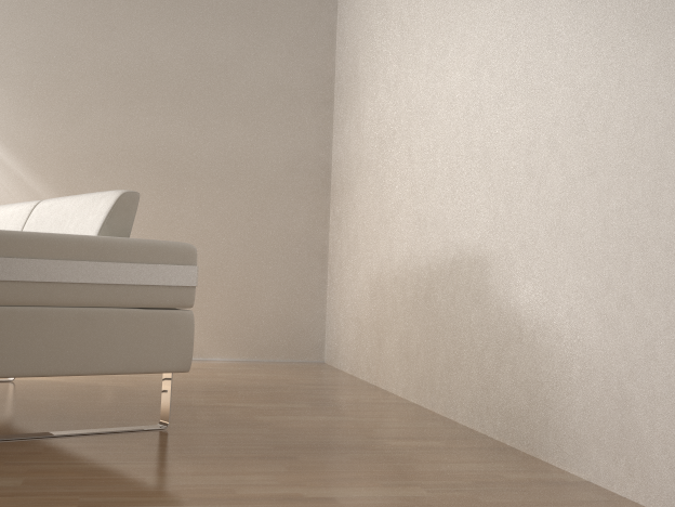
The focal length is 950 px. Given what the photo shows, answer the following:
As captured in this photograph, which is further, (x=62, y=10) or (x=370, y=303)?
(x=62, y=10)

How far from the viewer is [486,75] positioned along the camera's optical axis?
3.22 metres

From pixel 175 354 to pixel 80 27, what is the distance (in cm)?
321

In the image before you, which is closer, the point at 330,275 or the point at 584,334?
the point at 584,334

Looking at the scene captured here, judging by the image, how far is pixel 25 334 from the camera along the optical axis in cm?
261

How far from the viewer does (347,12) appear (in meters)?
5.49

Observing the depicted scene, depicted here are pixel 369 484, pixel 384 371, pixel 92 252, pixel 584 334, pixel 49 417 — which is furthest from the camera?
pixel 384 371

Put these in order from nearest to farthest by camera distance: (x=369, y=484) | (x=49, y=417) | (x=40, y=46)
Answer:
(x=369, y=484), (x=49, y=417), (x=40, y=46)

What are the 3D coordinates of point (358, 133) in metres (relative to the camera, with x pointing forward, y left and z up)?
(5.09, -0.11, 0.65)

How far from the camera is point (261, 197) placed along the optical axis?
5.66 meters

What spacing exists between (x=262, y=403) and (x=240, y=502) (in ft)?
5.41

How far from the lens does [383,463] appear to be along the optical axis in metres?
2.59

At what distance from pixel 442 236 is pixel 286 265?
218 centimetres

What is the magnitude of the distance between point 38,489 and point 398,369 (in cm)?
223

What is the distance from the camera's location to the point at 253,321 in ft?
18.5

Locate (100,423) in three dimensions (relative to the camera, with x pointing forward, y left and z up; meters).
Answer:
(3.09, 0.76, -0.53)

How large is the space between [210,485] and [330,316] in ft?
11.1

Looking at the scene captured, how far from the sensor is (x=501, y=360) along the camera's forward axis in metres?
3.02

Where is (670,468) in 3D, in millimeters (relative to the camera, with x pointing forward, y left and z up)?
(2083, -712, -455)

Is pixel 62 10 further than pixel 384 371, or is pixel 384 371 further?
pixel 62 10

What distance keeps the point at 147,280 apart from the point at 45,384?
5.04 ft

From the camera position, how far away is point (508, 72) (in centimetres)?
302

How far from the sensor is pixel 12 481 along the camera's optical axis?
220 centimetres
